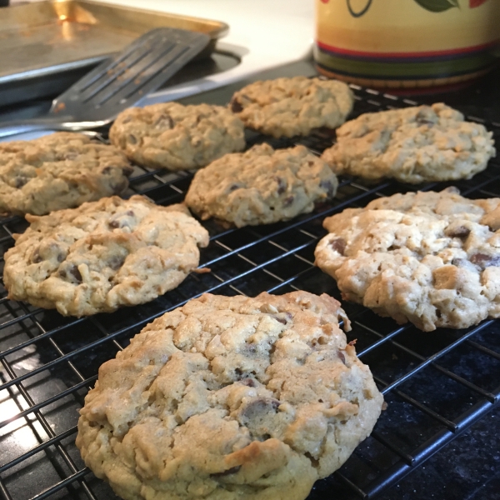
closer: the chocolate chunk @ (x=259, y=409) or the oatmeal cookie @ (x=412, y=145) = chocolate chunk
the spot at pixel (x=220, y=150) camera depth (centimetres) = 39.6
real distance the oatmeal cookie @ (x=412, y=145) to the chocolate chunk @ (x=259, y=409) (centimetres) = 17.1
